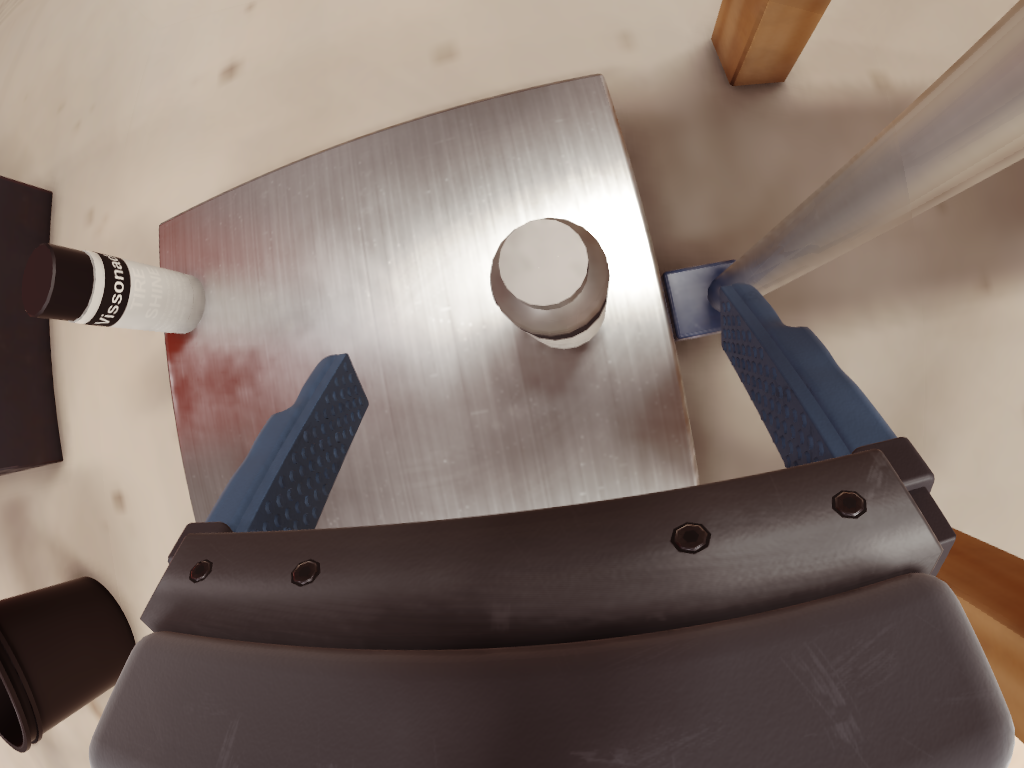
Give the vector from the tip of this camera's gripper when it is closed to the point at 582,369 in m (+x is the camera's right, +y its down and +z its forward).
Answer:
(0.051, -0.001, 0.270)

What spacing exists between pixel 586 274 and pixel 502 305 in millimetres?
56

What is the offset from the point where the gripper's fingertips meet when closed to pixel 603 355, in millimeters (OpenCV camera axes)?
(68, -12, 268)

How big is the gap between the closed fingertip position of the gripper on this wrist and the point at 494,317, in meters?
0.29

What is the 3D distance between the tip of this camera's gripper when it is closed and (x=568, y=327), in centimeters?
13.7

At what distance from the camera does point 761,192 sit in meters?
0.47

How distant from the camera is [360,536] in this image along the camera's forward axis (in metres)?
0.07

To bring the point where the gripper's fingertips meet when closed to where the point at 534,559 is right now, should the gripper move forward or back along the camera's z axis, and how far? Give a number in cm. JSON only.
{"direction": "back", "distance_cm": 9.2}

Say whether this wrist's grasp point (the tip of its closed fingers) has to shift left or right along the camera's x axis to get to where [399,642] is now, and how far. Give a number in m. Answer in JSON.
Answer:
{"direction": "left", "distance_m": 0.019}

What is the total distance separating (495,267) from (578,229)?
51 mm

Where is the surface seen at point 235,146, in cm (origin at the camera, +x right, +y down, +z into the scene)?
(-35.8, -30.8, 56.8)

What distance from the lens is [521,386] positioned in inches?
16.96

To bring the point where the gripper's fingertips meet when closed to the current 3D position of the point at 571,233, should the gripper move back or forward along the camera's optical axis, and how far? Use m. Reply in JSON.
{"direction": "forward", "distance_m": 0.102}

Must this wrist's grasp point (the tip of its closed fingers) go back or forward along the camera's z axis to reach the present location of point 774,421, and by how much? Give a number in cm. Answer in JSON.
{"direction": "back", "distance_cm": 4.6}

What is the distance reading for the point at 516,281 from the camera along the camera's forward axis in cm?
25.9

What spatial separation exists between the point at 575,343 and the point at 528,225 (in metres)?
0.14

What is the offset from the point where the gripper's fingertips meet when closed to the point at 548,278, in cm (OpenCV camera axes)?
(1.2, -4.2, 10.4)

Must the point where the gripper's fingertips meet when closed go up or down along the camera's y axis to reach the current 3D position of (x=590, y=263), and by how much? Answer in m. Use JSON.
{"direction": "up", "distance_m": 0.055}

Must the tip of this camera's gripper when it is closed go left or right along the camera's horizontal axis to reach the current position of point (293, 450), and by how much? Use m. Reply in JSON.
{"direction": "left", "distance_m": 0.058}

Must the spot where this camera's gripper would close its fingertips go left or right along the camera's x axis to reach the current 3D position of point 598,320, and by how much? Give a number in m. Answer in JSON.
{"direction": "right", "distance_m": 0.050}
